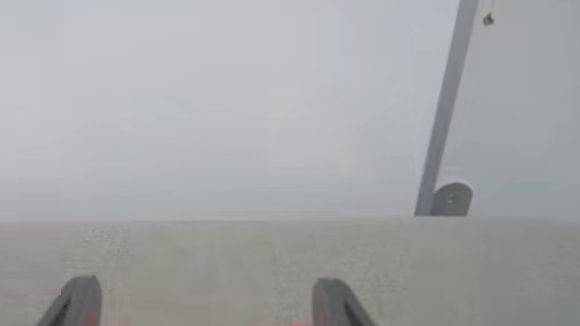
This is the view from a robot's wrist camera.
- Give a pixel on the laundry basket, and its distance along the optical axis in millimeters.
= laundry basket not visible
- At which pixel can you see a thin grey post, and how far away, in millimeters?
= (467, 15), 521mm
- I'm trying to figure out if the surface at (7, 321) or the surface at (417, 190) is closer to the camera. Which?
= surface at (7, 321)
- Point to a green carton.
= not in frame
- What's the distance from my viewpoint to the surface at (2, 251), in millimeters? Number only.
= 337
